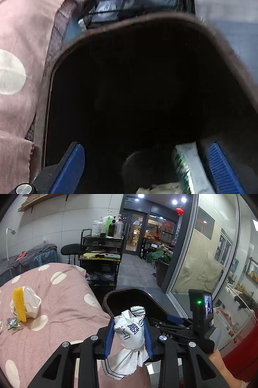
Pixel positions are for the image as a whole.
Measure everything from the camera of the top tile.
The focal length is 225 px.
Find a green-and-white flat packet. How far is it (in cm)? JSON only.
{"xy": [192, 174], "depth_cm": 38.9}
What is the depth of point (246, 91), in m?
0.189
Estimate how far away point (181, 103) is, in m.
0.379
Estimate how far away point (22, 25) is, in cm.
27.6
